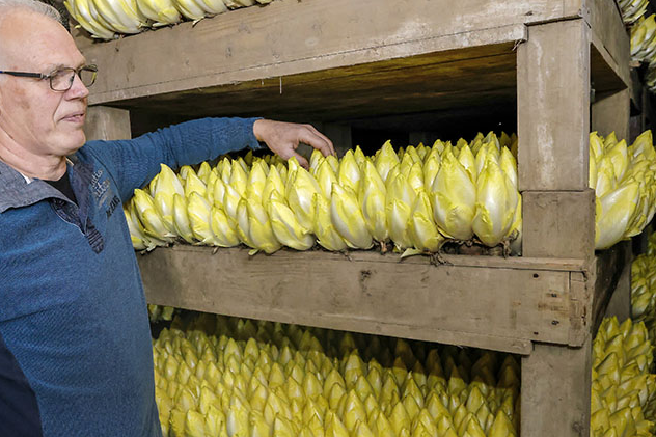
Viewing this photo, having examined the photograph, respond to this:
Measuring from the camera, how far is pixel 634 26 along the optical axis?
86.2 inches

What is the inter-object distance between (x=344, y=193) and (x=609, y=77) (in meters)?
1.12

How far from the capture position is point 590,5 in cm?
117

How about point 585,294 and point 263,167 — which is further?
point 263,167

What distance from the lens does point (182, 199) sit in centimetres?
162

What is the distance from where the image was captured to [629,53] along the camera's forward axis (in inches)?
84.2

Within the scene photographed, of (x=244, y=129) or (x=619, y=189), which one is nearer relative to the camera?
(x=619, y=189)

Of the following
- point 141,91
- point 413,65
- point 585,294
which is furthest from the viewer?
point 141,91

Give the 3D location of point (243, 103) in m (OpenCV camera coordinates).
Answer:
(-0.32, -0.43, 2.06)

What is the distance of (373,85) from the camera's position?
1.68 metres

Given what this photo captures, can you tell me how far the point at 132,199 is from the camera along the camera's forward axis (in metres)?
1.71

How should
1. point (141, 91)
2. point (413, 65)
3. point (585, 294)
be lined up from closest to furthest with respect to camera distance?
point (585, 294) → point (413, 65) → point (141, 91)

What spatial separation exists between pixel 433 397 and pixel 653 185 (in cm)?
84

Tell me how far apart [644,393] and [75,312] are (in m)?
1.69

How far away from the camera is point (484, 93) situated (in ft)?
6.69

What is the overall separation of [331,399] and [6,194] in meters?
1.10

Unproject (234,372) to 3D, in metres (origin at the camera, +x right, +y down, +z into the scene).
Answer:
(-0.33, 0.53, 1.90)

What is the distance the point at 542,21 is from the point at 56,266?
111cm

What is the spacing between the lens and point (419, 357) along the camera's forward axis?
79.5 inches

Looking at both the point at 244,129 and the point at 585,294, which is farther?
the point at 244,129

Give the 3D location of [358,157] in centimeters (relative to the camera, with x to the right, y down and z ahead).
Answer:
(8, -16, 147)

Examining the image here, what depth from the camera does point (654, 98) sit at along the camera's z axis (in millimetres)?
4679

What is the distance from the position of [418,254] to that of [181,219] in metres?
0.72
